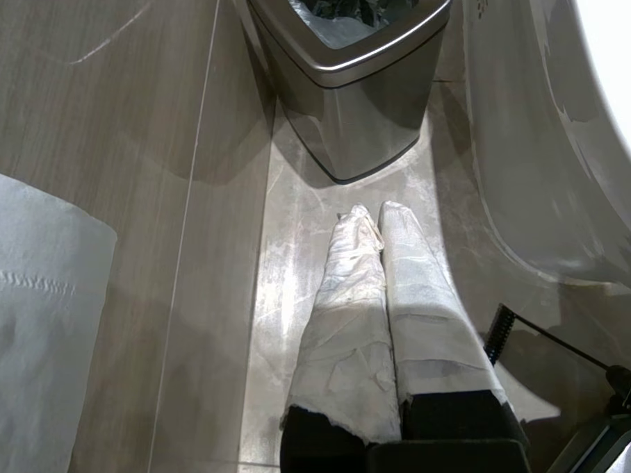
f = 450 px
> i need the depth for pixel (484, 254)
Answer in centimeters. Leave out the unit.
72.4
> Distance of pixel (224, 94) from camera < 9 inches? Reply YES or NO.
NO
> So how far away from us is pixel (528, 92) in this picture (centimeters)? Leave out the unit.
53.3
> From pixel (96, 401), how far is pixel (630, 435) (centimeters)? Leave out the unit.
46.3
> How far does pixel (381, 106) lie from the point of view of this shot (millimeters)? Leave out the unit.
552
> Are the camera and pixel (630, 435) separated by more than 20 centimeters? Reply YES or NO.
YES
